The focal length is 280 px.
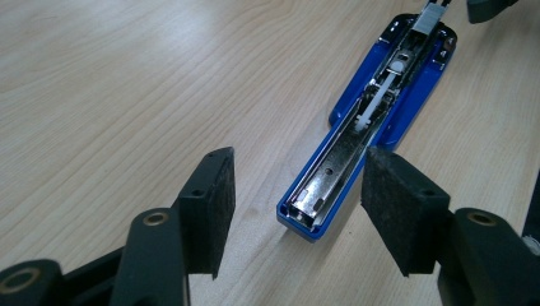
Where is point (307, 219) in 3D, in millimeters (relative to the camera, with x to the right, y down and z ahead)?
(17, 31, 128)

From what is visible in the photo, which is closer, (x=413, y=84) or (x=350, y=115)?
(x=350, y=115)

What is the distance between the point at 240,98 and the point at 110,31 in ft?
0.495

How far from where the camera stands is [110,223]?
166mm

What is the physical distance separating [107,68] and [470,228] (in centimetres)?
26.5

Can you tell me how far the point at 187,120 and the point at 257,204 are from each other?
0.083m

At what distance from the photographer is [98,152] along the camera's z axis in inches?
7.52

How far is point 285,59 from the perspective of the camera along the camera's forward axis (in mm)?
233

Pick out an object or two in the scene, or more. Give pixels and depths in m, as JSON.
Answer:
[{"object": "stapler", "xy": [375, 107], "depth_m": 0.164}]

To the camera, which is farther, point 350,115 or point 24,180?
point 24,180

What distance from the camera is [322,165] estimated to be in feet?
0.470

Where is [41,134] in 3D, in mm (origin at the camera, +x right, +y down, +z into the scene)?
(-166, -14, 199)

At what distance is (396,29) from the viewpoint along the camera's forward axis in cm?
22.1

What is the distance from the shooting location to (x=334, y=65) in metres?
0.228

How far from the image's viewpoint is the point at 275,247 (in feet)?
0.518

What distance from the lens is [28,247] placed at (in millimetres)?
160

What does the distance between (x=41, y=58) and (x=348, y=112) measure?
264 mm

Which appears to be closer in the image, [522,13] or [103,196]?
[103,196]
